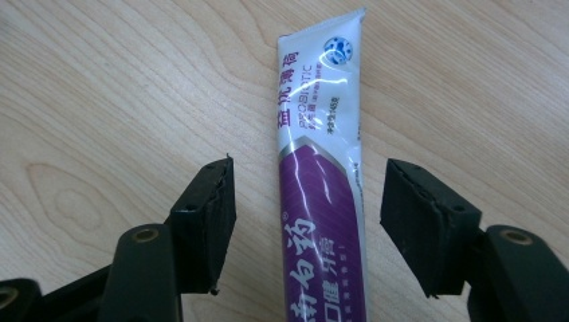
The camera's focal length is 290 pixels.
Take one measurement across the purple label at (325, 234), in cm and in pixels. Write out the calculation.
Actual size ≈ 3.0 cm
Opposite edges: (283, 237), (358, 232)
Apparent size = √((358 - 283)² + (237 - 232)²) = 75 px
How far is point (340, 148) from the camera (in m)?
0.129
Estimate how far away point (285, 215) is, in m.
0.115
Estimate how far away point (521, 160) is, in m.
0.145
